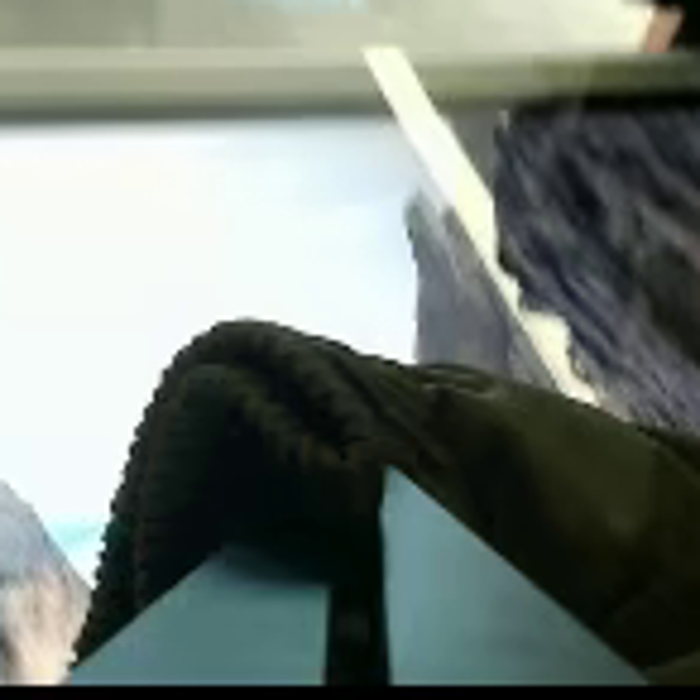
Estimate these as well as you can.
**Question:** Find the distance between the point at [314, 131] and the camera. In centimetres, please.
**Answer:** 106.3 cm.

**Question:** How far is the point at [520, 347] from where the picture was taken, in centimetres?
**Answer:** 91.6 cm.

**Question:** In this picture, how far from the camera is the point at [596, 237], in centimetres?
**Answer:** 102.9 cm.

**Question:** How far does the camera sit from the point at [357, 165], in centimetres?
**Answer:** 104.0 cm.

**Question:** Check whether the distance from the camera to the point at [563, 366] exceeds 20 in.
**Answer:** Yes.

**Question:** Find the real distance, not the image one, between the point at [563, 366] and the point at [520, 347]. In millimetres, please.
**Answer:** 37 mm.

